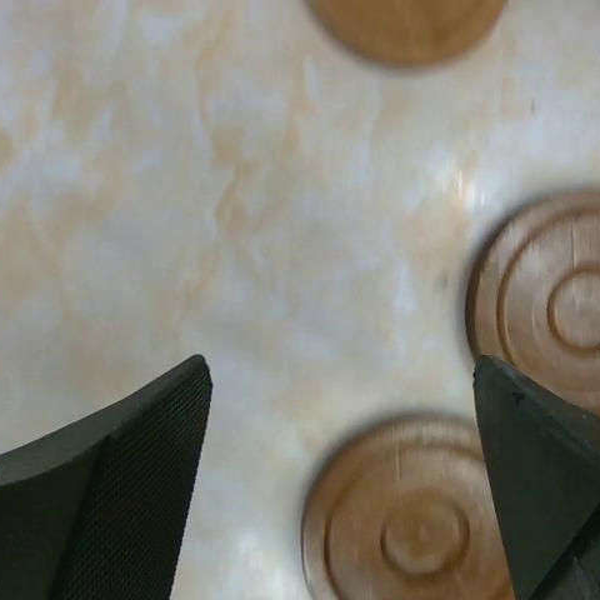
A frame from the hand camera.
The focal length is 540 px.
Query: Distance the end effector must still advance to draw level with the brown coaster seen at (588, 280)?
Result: 80 mm.
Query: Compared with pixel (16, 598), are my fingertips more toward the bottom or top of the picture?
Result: The fingertips are closer to the top edge than pixel (16, 598).
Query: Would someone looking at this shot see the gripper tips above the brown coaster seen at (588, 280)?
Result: No.
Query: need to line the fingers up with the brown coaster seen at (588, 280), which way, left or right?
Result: Going by the photo, right.
